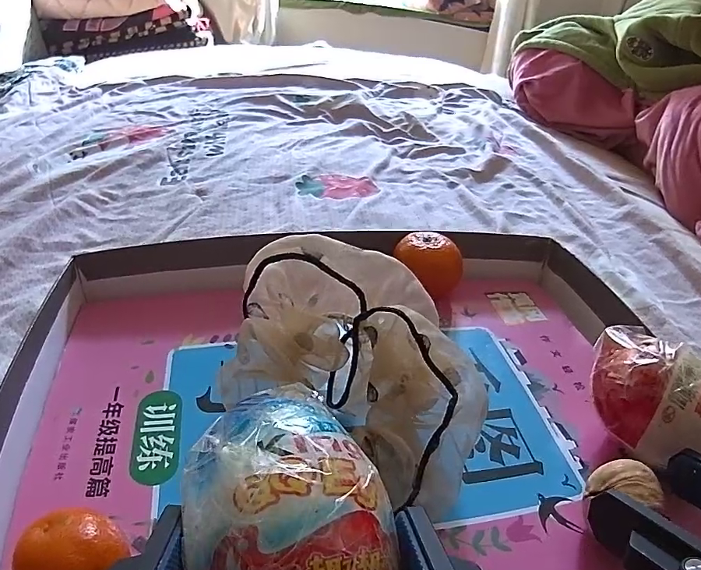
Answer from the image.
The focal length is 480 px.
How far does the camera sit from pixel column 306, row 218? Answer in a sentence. The depth is 36.4 cm.
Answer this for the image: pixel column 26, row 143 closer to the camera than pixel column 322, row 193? No.
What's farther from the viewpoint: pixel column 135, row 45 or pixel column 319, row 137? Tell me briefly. Farther: pixel column 135, row 45
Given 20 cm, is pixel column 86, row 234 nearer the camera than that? No.
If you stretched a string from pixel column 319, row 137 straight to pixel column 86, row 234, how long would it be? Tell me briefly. Straight line: 29.7 cm.
